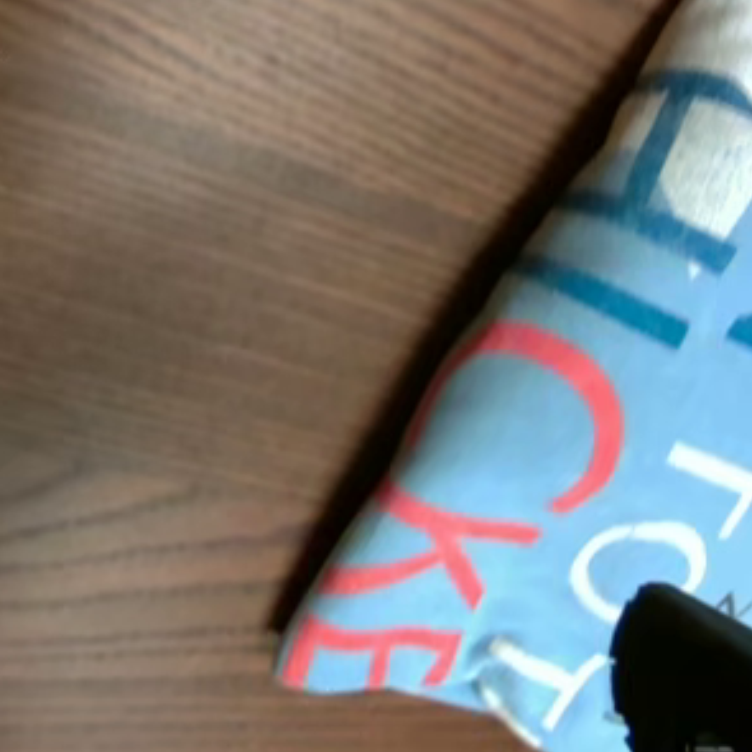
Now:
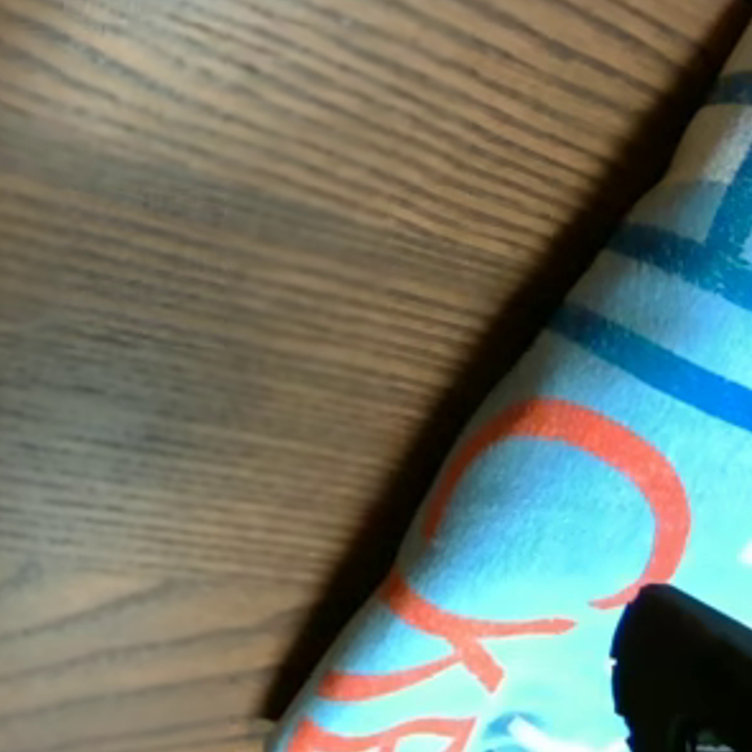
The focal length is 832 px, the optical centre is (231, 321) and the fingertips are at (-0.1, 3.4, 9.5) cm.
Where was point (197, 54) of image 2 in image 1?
[232, 46]
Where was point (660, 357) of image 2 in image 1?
[591, 282]
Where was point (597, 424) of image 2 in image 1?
[545, 339]
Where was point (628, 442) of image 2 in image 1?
[569, 354]
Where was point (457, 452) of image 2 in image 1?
[436, 378]
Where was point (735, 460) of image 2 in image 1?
[657, 371]
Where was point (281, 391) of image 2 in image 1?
[293, 322]
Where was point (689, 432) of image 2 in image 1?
[617, 345]
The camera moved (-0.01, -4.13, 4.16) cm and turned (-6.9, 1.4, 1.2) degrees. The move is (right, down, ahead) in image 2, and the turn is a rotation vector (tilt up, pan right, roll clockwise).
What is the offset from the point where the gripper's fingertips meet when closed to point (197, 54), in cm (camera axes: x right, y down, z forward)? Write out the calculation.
In image 1: (232, 46)
Lens distortion: small
Corrected for the turn = (232, 46) rotated by (6.9, -1.4, -1.2) degrees = (204, -70)
Parallax in y = -70 - 54 = -124 px
Pixels from centre = -70 - 321 = -391 px
Depth = (focal length × move down - pixels from centre × move ahead) / parallax = (832 × (-4.13) - (-391) × 4.16) / (-124) = (-3436.16 - (-1626.56)) / (-124) = -1809.6 / (-124) = 14.6 cm
Right of the camera = (x - centre x) × depth / focal length = (197 - 231) × 14.6 / 832 = -0.6 cm
Down from the camera = (y - centre y) × depth / focal length = (54 - 321) × 14.6 / 832 = -4.7 cm
Offset = (right, down, depth) - fingertips = (-0.6, -4.7, 14.6) - (-0.1, 3.4, 9.5) = (-0.5, -8.1, 5.1) cm
If I closed now, would that point be between the fingertips? no
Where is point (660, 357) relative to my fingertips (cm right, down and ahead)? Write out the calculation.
In image 1: (591, 282)
Lens distortion: small
Corrected for the turn = (591, 282) rotated by (6.9, -1.4, -1.2) degrees = (570, 174)
Parallax in y = 174 - 357 = -183 px
Pixels from centre = 174 - 321 = -147 px
Depth = (focal length × move down - pixels from centre × move ahead) / parallax = (832 × (-4.13) - (-147) × 4.16) / (-183) = (-3436.16 - (-611.52)) / (-183) = -2824.64 / (-183) = 15.4 cm
Right of the camera = (x - centre x) × depth / focal length = (660 - 231) × 15.4 / 832 = 7.9 cm
Down from the camera = (y - centre y) × depth / focal length = (357 - 321) × 15.4 / 832 = 0.7 cm
Offset = (right, down, depth) - fingertips = (7.9, 0.7, 15.4) - (-0.1, 3.4, 9.5) = (8.0, -2.7, 5.9) cm
If I closed now, would that point be between the fingertips? no
